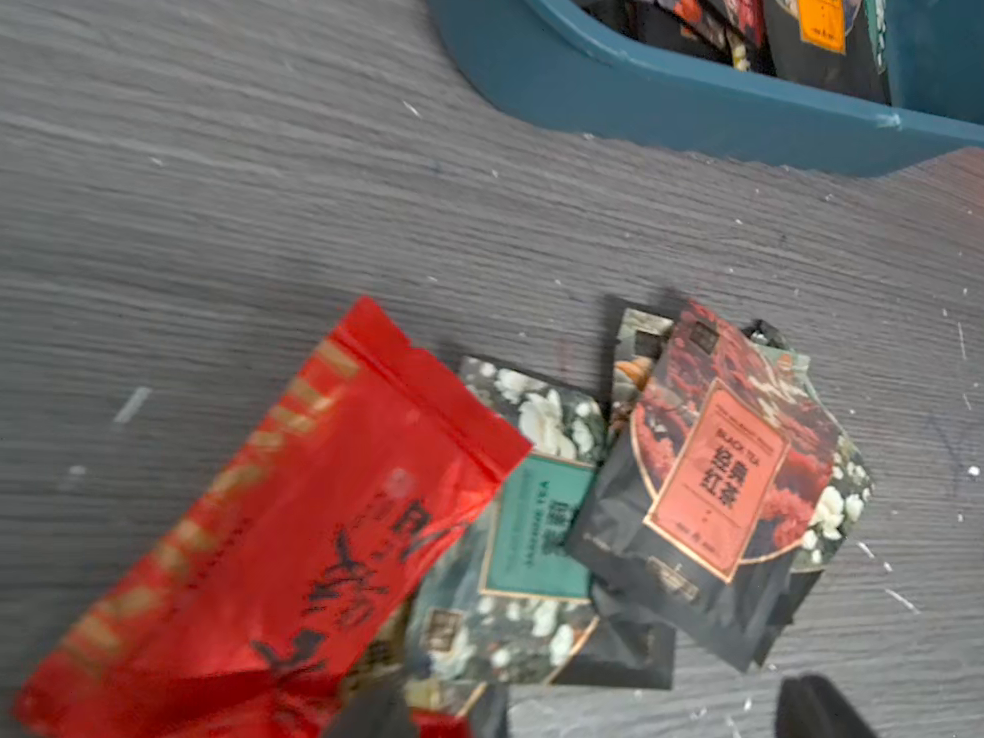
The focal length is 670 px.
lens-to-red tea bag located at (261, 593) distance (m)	0.147
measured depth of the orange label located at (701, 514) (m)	0.211
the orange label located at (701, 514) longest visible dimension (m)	0.049
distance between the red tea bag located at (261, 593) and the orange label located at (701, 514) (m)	0.126
